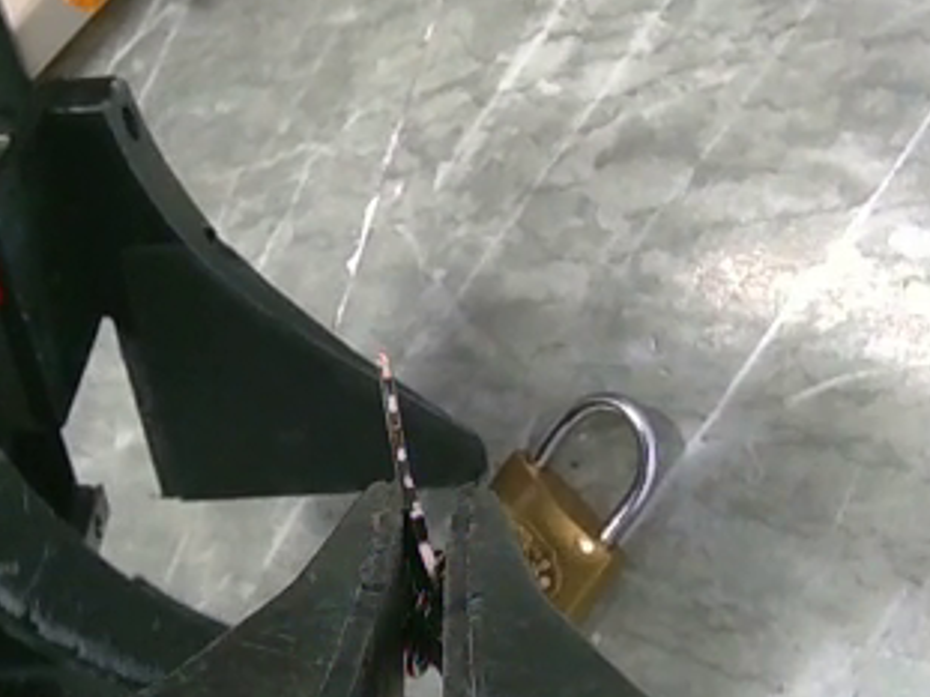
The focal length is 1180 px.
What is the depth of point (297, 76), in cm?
36.2
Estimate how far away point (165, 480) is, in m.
0.281
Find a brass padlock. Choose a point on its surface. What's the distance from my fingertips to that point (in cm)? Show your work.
Where the fingertips would meet: pixel (430, 511), depth ~ 14.9 cm
Brass padlock: pixel (566, 542), depth ~ 25.2 cm
Ahead = object depth - fingertip depth = 25.2 - 14.9 = 10.3 cm
Right of the fingertips ~ 2.5 cm
Down from the fingertips ~ 2.0 cm
Straight-line distance = sqrt(ahead**2 + right**2 + down**2) = sqrt(10.3**2 + 2.5**2 + 2.0**2) = 10.8 cm
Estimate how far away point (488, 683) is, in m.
0.084
